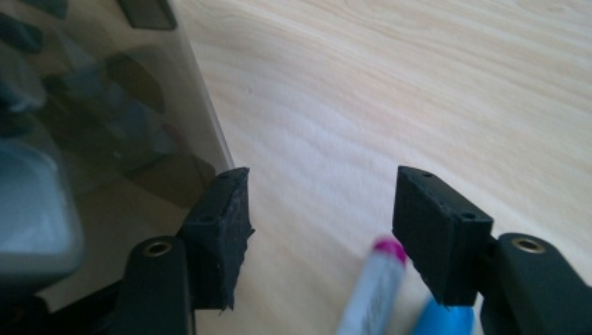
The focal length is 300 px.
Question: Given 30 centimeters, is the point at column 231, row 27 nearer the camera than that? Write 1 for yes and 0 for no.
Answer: 1

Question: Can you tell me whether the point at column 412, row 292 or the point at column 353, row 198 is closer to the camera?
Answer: The nearer one is the point at column 412, row 292.

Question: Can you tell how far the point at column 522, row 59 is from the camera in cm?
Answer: The camera is 18.1 centimeters from the point at column 522, row 59.

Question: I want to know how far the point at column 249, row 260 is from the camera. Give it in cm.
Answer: It's 13.5 centimeters away.

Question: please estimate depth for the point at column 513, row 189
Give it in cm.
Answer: It's roughly 13.6 centimeters from the lens.

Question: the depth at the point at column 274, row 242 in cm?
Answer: 13.8 centimeters from the camera.

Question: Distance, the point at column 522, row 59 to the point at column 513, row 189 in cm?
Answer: The distance is about 9.6 centimeters.

